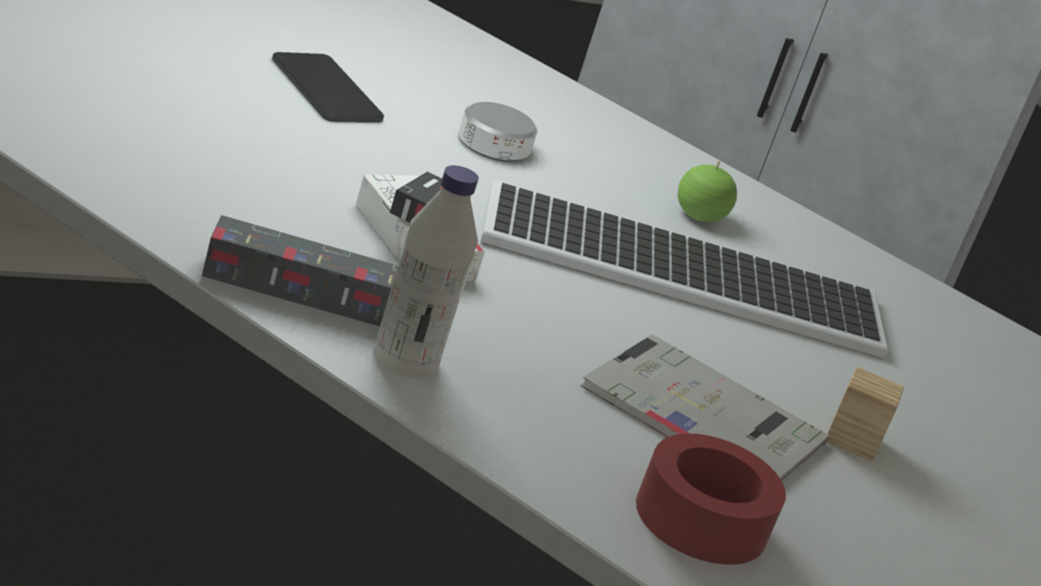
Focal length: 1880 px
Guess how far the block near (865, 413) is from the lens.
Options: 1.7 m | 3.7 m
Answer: 1.7 m
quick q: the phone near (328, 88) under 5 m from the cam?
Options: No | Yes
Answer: Yes
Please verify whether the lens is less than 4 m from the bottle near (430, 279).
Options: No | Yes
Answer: Yes
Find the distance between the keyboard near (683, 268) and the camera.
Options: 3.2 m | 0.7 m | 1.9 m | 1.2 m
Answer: 1.9 m
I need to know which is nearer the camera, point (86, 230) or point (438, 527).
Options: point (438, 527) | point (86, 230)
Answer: point (86, 230)
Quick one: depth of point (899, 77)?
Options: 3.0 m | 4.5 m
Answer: 3.0 m
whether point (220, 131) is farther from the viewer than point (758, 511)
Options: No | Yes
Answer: Yes
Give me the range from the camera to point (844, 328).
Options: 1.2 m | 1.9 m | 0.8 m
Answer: 1.9 m
